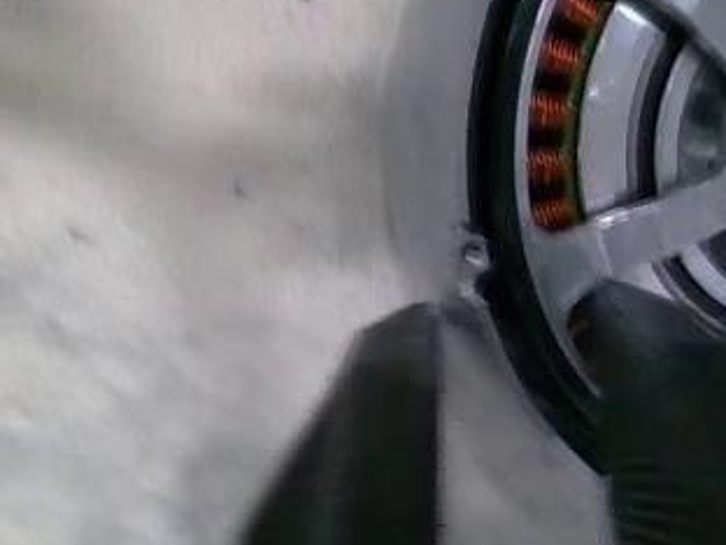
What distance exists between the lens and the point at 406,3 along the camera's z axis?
121 mm

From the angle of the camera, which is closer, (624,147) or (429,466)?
(429,466)

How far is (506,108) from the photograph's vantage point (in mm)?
105

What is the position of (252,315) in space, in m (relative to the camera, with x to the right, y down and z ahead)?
(-0.014, 0.006, 0.123)

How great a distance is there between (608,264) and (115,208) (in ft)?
0.199

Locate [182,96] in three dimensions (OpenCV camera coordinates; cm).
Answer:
(-2.2, -2.2, 11.6)

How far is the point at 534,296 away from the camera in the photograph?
107 mm

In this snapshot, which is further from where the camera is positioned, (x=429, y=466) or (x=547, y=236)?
(x=547, y=236)

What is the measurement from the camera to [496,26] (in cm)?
10.6

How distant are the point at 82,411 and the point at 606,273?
0.067 metres

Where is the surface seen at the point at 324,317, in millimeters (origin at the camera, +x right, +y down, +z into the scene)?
(-5, 6, 125)

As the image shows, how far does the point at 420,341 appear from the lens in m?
0.096

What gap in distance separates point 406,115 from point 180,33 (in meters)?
0.030

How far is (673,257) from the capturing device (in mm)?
112

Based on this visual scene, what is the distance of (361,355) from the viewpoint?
0.093 metres

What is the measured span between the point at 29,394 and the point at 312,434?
54mm

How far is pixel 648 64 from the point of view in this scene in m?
0.107

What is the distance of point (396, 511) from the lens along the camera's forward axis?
2.77 inches

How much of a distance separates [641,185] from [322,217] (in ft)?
0.136

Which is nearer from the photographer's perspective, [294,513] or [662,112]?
[294,513]
